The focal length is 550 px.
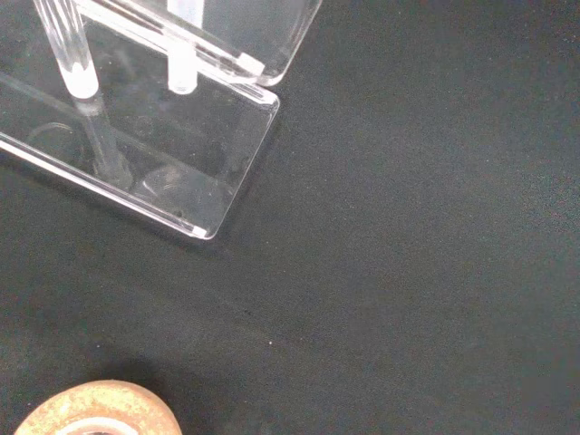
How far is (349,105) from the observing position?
347 mm

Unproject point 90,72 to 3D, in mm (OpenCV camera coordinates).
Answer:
(-107, -77, 296)

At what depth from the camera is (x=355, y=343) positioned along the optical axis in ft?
1.04

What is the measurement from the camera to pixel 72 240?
0.972 ft

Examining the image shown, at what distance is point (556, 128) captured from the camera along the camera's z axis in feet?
1.24

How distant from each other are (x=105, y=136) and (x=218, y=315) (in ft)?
0.39

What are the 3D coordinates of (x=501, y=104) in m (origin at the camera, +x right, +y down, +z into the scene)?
(0.139, -0.076, 0.371)

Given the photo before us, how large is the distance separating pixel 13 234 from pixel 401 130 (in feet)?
0.76

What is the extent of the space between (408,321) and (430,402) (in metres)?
0.05

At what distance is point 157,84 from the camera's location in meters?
0.32

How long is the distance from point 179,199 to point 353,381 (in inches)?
5.56

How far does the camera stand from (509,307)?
0.34 metres

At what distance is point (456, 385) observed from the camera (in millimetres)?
324

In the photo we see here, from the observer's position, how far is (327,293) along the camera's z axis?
0.32 metres

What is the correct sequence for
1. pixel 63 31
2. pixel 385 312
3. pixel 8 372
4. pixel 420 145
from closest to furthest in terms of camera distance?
1. pixel 63 31
2. pixel 8 372
3. pixel 385 312
4. pixel 420 145

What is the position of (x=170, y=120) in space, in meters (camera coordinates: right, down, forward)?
(-0.070, -0.057, 0.320)

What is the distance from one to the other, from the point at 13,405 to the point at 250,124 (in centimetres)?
19.4

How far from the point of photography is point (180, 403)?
0.29 meters

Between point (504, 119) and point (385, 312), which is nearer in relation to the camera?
point (385, 312)

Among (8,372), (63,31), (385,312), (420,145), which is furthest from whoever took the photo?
(420,145)

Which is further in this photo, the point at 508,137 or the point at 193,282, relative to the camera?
the point at 508,137

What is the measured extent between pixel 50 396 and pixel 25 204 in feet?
0.33

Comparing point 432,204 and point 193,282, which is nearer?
point 193,282
